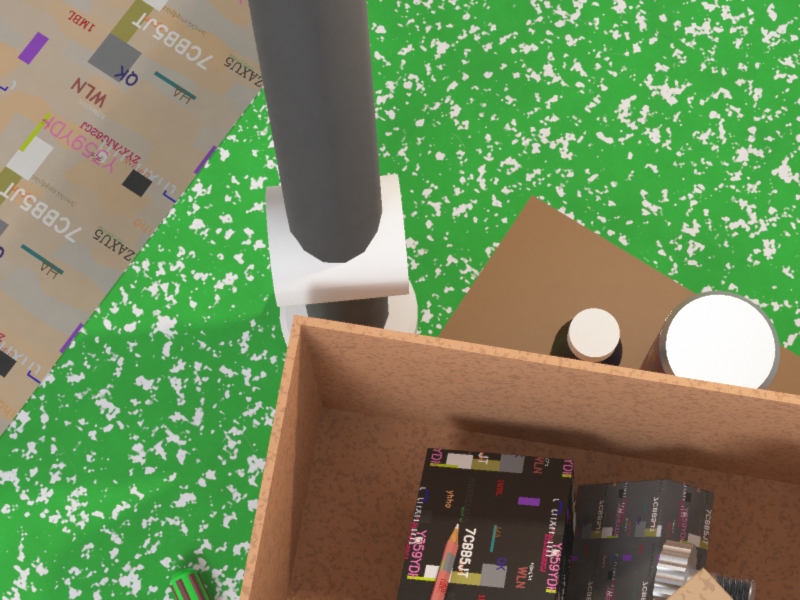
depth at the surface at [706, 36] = 47.7 in
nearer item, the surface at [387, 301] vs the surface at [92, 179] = The surface at [387, 301]
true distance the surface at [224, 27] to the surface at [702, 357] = 40.4 in
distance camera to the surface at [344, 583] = 43.6 in
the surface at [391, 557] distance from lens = 43.7 in
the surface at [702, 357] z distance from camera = 40.8 in
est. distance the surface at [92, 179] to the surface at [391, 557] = 34.9 in
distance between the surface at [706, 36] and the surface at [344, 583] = 18.2 in
